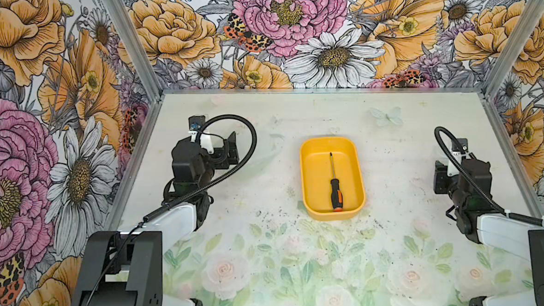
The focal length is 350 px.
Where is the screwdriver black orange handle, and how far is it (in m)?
(337, 201), 0.930 m
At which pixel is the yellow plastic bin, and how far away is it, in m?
(318, 170), 1.044 m
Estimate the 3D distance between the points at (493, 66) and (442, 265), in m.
0.715
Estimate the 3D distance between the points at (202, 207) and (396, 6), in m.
0.771
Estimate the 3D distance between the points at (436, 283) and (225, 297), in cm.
50.0
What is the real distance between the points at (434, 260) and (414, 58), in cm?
63.9
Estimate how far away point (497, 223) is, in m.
0.624
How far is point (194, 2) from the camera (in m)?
1.014
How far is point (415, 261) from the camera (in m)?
0.869
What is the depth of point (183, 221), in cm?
62.4
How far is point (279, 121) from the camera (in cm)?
115.8
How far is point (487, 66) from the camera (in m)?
1.209
